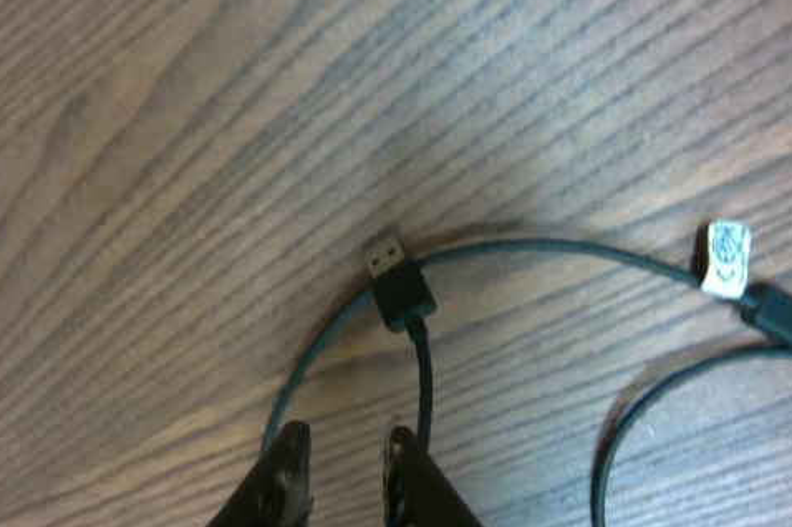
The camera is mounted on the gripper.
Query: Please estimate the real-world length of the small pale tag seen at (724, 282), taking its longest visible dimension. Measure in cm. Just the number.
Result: 2.1
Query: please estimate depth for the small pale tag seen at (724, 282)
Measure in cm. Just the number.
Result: 14.4
